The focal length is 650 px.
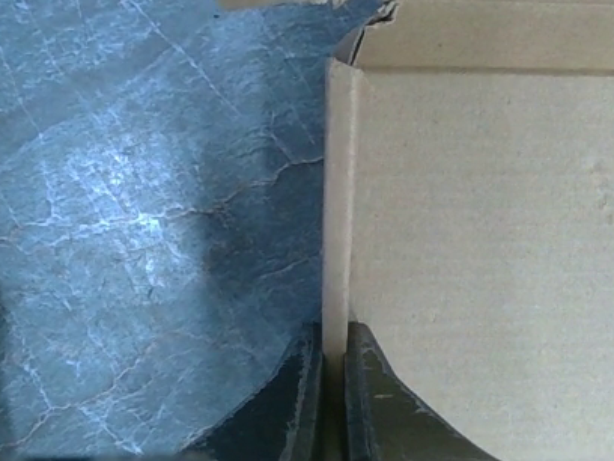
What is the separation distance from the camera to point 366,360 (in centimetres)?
11.8

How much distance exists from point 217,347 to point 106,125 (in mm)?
54

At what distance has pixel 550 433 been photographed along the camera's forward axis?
15.8 centimetres

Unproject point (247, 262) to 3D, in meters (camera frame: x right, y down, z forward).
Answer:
(-0.013, 0.007, 0.147)

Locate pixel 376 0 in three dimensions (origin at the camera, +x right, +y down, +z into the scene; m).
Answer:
(0.015, -0.047, 0.135)

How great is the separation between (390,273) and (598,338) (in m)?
0.055

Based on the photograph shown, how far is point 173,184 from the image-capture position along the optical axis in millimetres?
143

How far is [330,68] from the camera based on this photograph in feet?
0.457

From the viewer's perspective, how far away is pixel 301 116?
0.142 metres

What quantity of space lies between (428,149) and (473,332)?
0.044m

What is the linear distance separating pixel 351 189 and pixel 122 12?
5.9 centimetres

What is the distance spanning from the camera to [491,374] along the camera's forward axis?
0.505ft

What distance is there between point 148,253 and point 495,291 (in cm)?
8.0

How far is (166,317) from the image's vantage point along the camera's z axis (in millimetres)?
149

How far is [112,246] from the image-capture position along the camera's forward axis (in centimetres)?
14.4

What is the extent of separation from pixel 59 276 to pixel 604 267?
0.125 meters

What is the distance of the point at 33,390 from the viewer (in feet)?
0.491

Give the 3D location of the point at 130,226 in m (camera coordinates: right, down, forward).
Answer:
(-0.038, -0.001, 0.144)
